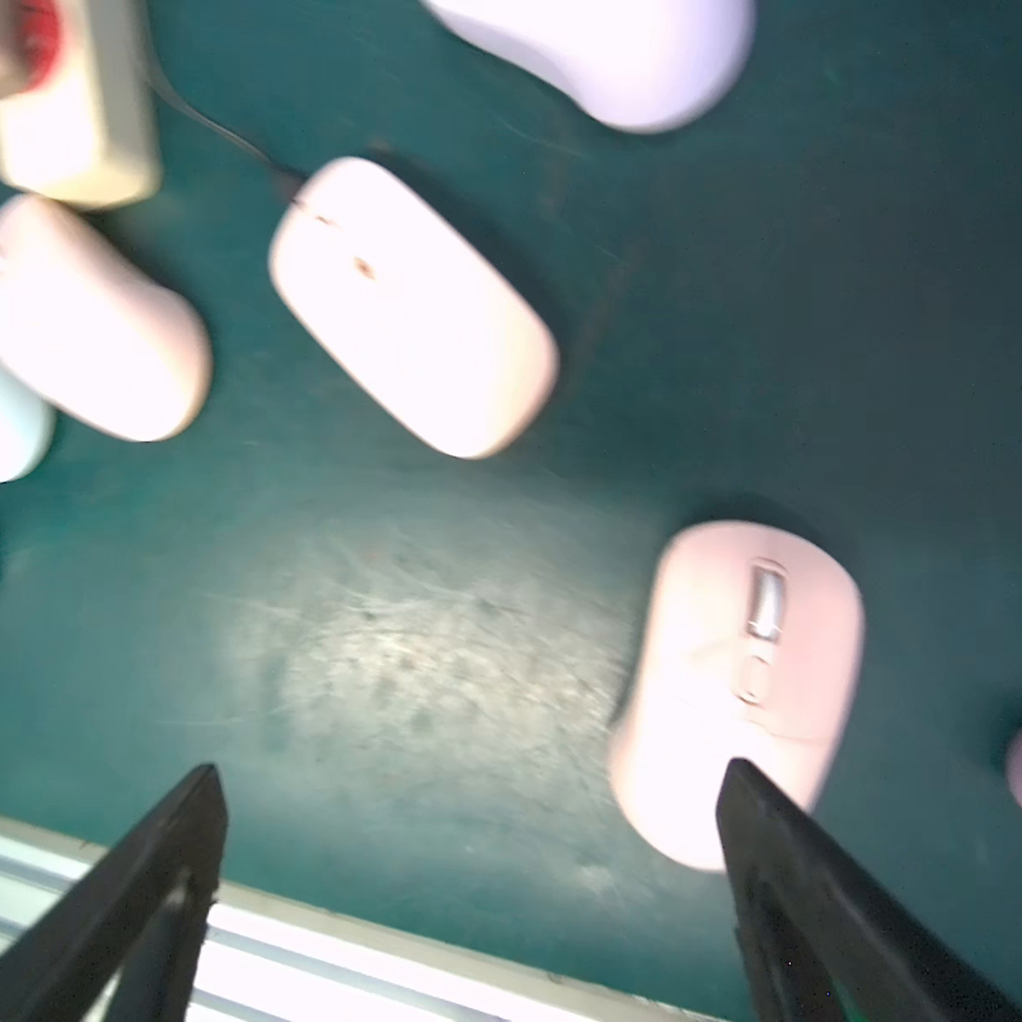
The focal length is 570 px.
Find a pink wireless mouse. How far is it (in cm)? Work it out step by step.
Position in the image: (750, 657)
Edge pixels: (693, 867), (782, 532)
Span in the image = √((782 − 693)² + (867 − 532)²) = 347 px
Physical span ≈ 10.2 cm
Distance = focal length × physical span ÷ span in the image = 570 × 10.2 ÷ 347 = 16.8 cm
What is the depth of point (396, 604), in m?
0.224
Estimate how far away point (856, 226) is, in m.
0.184
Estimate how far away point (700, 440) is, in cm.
19.7
